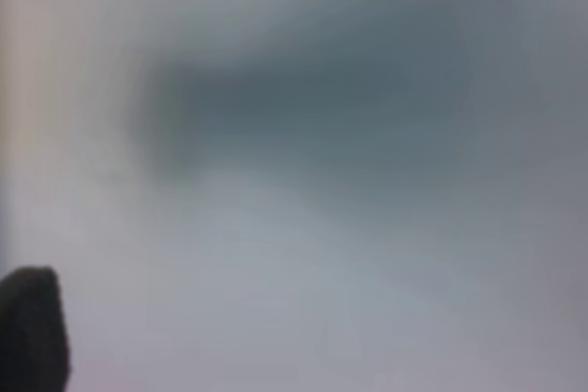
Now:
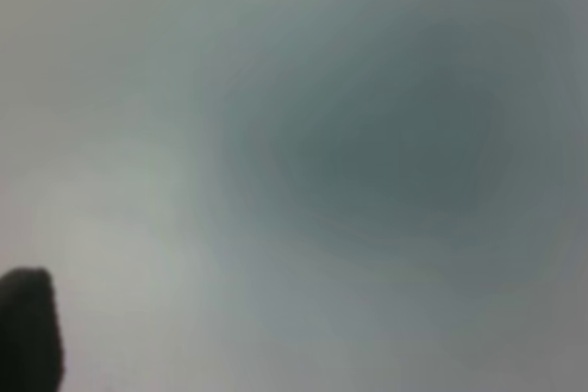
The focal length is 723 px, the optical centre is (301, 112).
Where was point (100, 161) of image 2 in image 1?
out of view
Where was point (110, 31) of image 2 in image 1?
out of view
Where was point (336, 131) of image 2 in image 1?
out of view
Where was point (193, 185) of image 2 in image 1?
out of view
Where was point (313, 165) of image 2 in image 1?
out of view
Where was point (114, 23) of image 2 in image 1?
out of view
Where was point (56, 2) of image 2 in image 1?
out of view
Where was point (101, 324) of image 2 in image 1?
out of view
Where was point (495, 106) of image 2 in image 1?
out of view
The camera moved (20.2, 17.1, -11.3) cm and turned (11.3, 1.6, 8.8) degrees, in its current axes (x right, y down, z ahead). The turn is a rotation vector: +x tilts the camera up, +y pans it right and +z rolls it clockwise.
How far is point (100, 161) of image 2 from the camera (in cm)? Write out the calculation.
Match in image 1: out of view, so can't triangulate
Depth ~ 29.9 cm
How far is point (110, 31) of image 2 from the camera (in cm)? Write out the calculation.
Match in image 1: out of view, so can't triangulate
Depth ~ 30.1 cm
